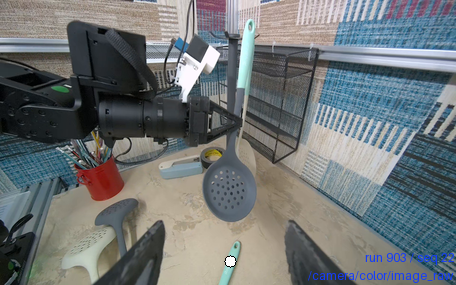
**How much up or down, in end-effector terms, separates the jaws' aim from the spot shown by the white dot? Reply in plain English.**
In the end effector's frame, the spot shown by the white dot's up/down displacement from the approach line is 11.3 inches down.

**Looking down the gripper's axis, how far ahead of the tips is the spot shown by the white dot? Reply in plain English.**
The approach depth from the fingertips to the spot shown by the white dot is about 5.5 inches.

